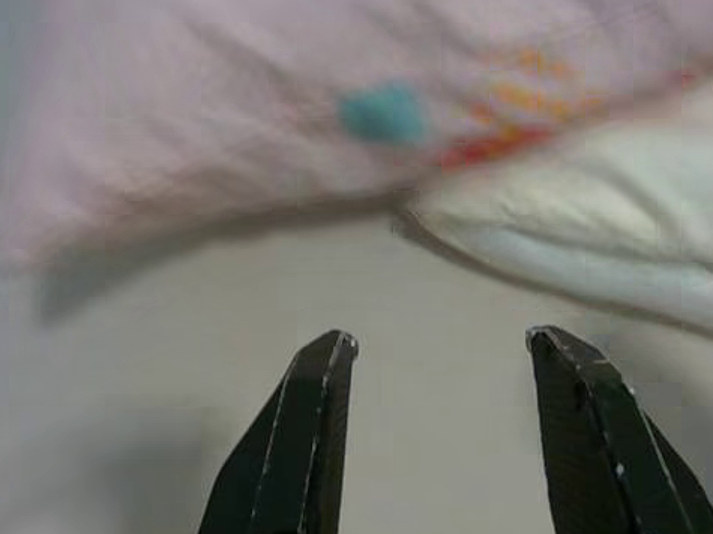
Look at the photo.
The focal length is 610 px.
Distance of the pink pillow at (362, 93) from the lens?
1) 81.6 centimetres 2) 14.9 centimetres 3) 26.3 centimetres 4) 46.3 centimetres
3
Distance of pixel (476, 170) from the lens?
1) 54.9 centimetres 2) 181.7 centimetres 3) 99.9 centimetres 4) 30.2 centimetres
4
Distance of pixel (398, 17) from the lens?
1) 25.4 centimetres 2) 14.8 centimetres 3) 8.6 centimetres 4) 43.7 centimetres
1
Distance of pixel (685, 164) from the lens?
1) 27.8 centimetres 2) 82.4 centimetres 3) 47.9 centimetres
1
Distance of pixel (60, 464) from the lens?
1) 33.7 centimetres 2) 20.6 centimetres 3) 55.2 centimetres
1
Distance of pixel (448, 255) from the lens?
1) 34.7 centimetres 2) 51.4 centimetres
1
